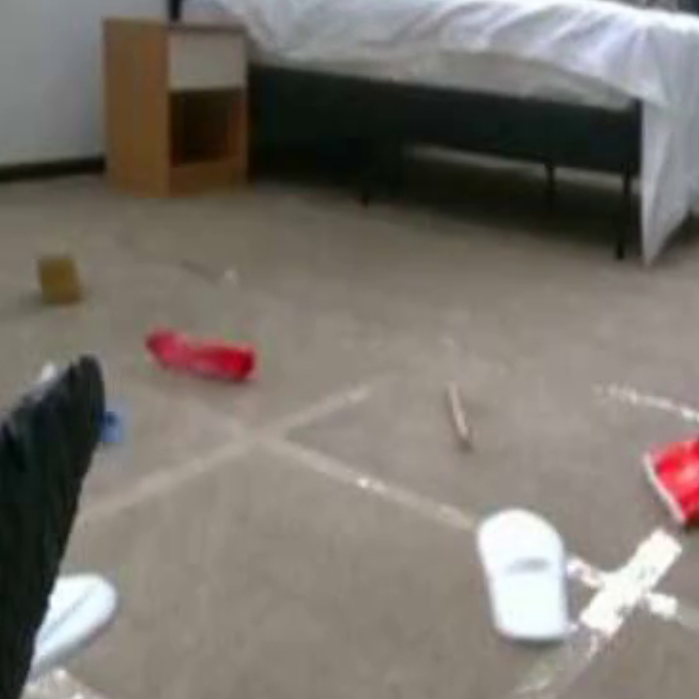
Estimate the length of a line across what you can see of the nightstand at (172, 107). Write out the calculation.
Actual span ≈ 48.4 cm
Opposite edges: (105, 107), (246, 107)
Apparent span = 246 - 105 = 141 px
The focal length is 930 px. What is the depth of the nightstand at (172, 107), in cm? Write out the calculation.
Depth = focal length × actual span / apparent span = 930 × 48.4 / 141 = 319.2 cm
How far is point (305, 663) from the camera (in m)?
0.954
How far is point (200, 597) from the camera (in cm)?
104.8
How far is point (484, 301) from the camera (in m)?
2.213
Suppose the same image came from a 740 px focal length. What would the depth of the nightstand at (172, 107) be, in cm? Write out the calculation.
Depth = focal length × actual span / apparent span = 740 × 48.4 / 141 = 254.0 cm
